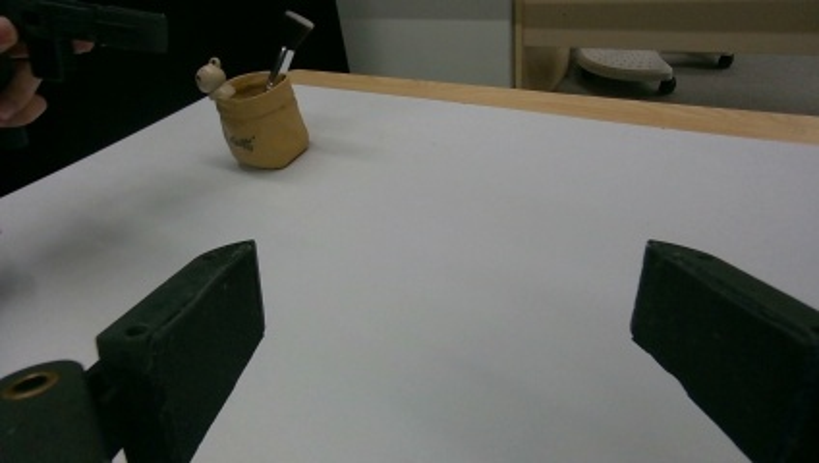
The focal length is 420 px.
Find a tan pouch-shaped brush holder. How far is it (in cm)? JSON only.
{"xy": [263, 124], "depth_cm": 39.6}
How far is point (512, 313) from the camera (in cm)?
24.8
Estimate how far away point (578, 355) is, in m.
0.221
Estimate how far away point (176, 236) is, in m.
0.364
